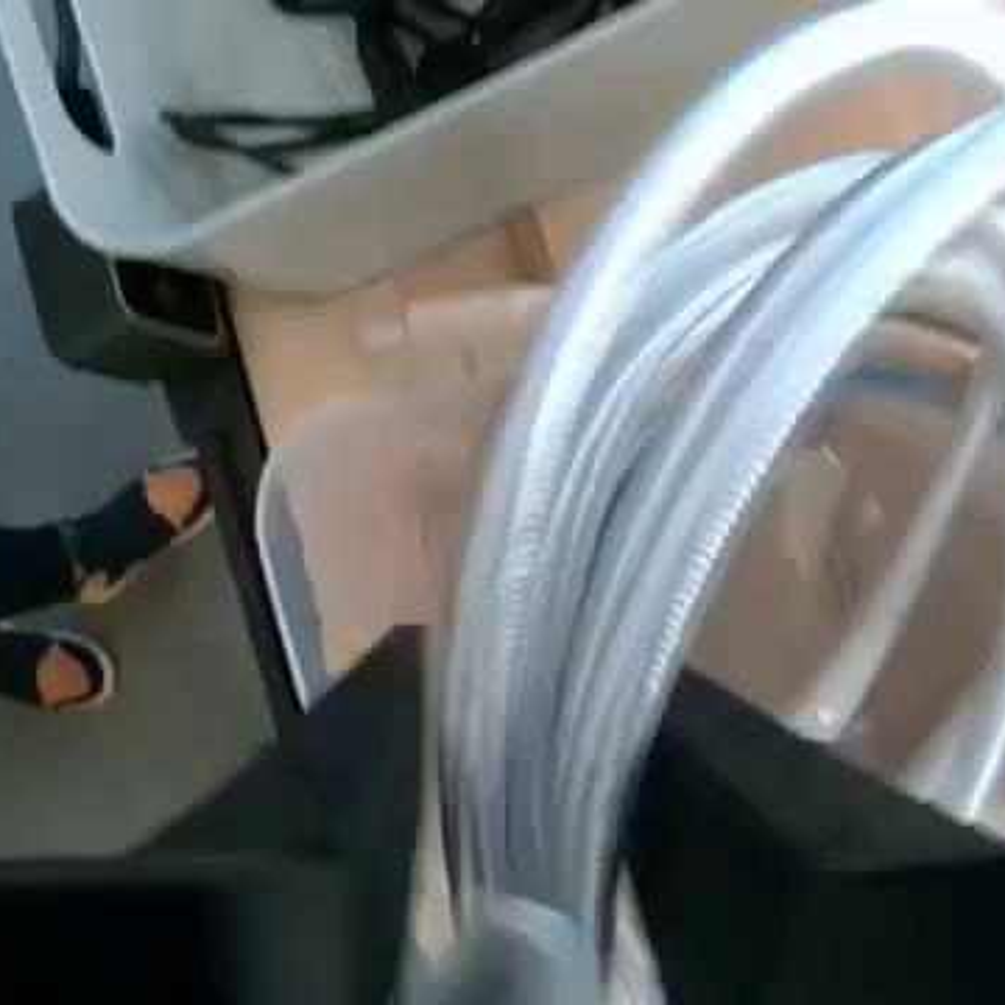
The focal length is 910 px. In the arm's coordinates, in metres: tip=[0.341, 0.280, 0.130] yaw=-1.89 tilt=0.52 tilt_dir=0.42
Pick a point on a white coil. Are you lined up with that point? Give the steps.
White coil: at (531, 657)
Where the gripper would land: (520, 658)
Gap right in the picture ≈ 0.007 m
Gap up in the picture ≈ 0.004 m
Picture right, in the arm's axes = (cos(yaw), sin(yaw)) = (cos(-1.89), sin(-1.89)) = (-0.314, -0.949)
Picture up, in the arm's axes = (-sin(yaw), cos(yaw)) = (0.949, -0.314)
Move = gap right * picture right + gap up * picture up = 0.007 * (-0.314, -0.949) + 0.004 * (0.949, -0.314) = (0.002, -0.008) m
Target = tip + move = (0.341, 0.280) + (0.002, -0.008) = (0.343, 0.272) m
Distance to move = sqrt(0.002^2 + (-0.008)^2) = 0.008 m
Lined up (within 0.02 m)? 0.008 < 0.02, so yes
